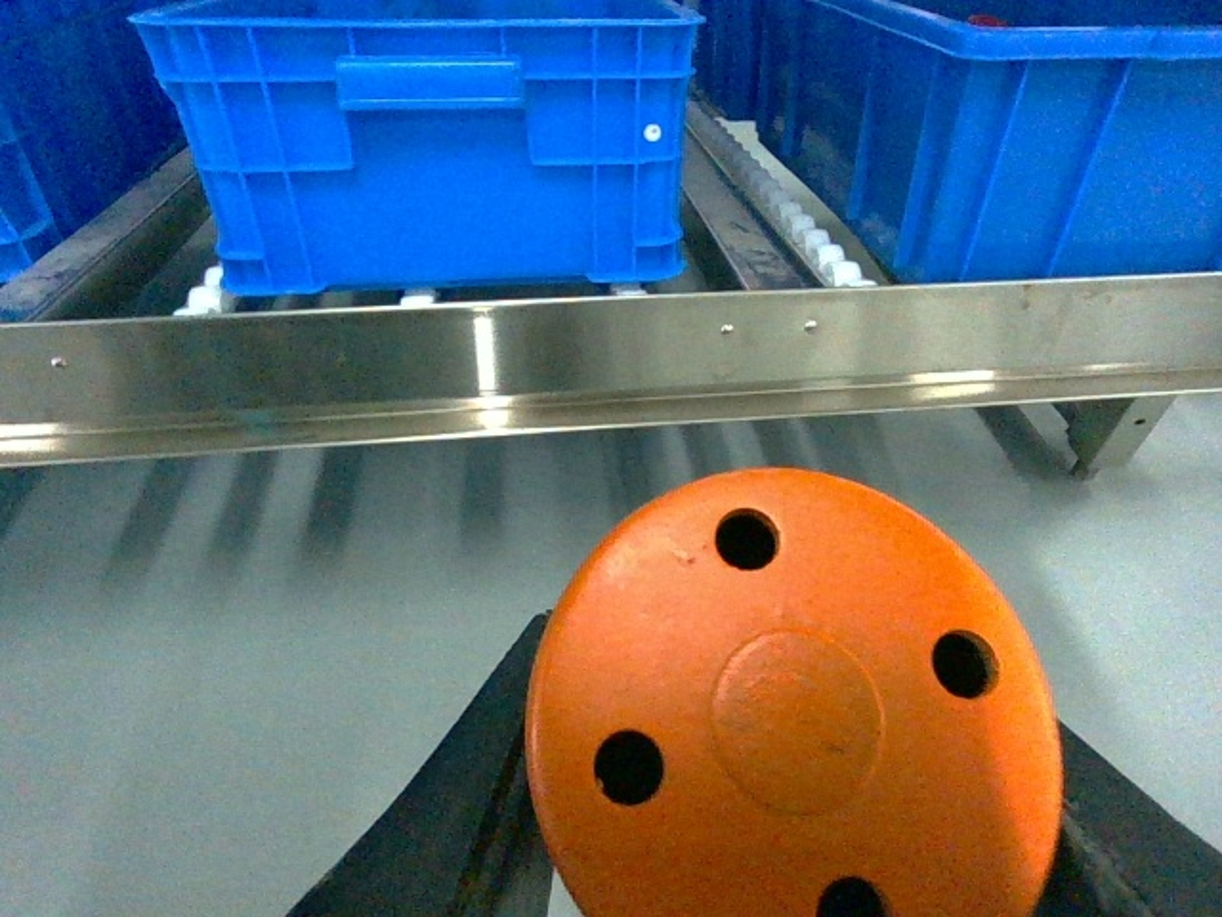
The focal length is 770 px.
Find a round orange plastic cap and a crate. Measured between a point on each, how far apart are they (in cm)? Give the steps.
Round orange plastic cap: pixel (791, 715), depth ≈ 6.5 cm
Crate: pixel (384, 142), depth ≈ 46.0 cm
Offset across the image ≈ 27.3 cm
Depth offset = 46.0 - 6.5 = 39.5 cm
Distance = √(offset across the image² + depth offset²) = √(27.3² + 39.5²) = 48.0 cm
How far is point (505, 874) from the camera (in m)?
0.069
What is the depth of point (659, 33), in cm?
44.4
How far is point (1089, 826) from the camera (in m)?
0.064
